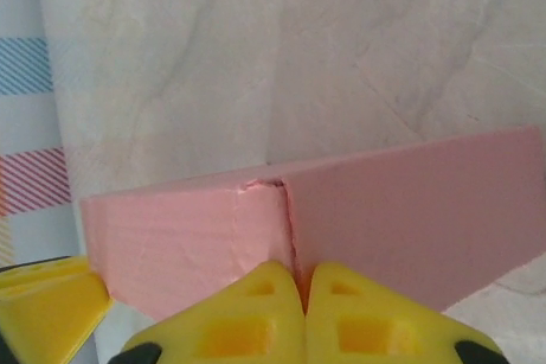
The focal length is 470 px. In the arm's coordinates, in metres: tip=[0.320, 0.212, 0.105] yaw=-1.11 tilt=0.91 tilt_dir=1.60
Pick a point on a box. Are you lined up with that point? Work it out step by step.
Box: pixel (399, 209)
Where the gripper would land if it went straight down: (379, 259)
Gap right in the picture ≈ 0.002 m
Gap up in the picture ≈ 0.011 m
Picture right, in the arm's axes = (cos(yaw), sin(yaw)) = (cos(-1.11), sin(-1.11)) = (0.445, -0.896)
Picture up, in the arm's axes = (-sin(yaw), cos(yaw)) = (0.896, 0.445)
Move = gap right * picture right + gap up * picture up = 0.002 * (0.445, -0.896) + 0.011 * (0.896, 0.445) = (0.011, 0.003) m
Target = tip + move = (0.320, 0.212) + (0.011, 0.003) = (0.331, 0.215) m
Length of the move = sqrt(0.011^2 + 0.003^2) = 0.011 m
Lined up (within 0.02 m)? 0.011 < 0.02, so yes
